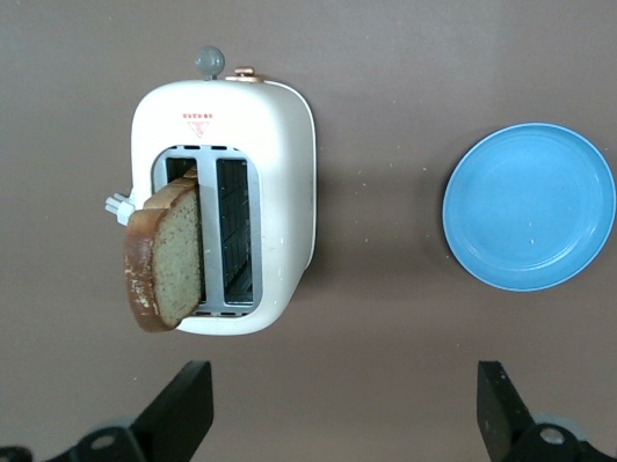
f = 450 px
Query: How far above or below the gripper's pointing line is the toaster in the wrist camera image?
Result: Up 10.4 centimeters.
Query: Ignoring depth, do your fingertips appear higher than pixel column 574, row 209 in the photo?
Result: No.
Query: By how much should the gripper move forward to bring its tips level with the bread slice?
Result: 16.0 centimeters.
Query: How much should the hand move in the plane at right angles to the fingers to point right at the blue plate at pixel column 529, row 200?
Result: Right 19.1 centimeters and up 3.0 centimeters.
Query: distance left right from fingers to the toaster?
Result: Left 9.7 centimeters.
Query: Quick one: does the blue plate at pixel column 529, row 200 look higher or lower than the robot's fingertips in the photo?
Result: Higher.
